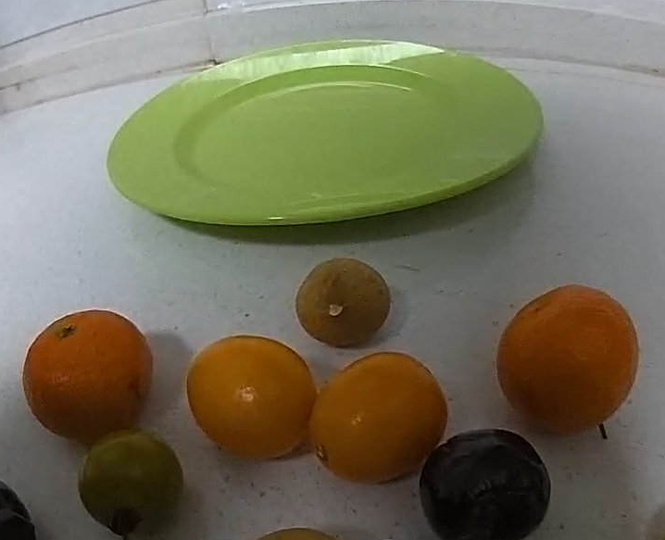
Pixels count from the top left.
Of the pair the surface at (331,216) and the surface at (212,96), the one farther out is the surface at (212,96).
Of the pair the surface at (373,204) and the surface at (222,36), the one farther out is the surface at (222,36).
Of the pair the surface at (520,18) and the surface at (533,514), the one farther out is the surface at (520,18).
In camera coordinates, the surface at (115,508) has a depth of 12.4 cm.
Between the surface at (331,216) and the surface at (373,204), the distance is 1.6 cm.
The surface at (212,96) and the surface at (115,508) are 27.0 cm apart.
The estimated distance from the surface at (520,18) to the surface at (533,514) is 36.5 cm.
